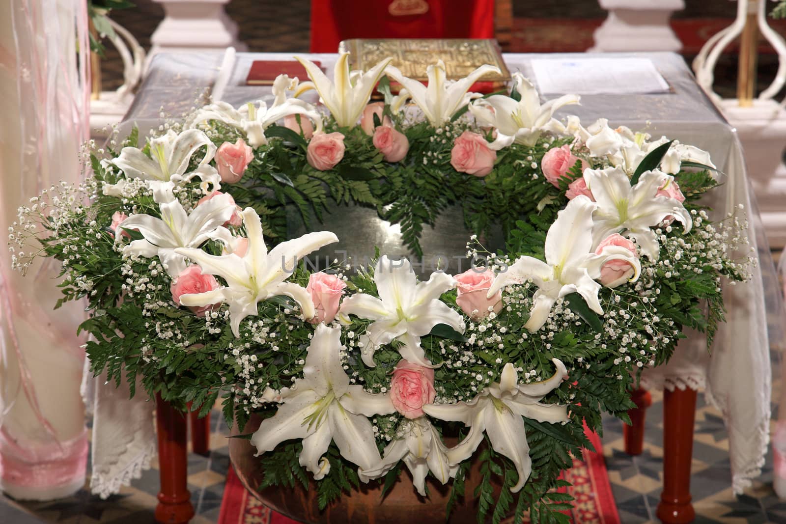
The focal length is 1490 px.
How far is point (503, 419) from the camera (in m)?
1.683
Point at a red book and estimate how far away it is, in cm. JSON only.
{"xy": [274, 70], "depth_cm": 245.8}
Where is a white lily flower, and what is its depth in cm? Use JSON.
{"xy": [255, 271], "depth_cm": 165.8}
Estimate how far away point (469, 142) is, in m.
1.960
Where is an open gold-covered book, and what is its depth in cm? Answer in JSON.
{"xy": [428, 56], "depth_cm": 239.9}
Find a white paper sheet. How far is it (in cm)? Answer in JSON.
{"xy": [598, 76], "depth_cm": 246.5}
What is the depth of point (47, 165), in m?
2.257
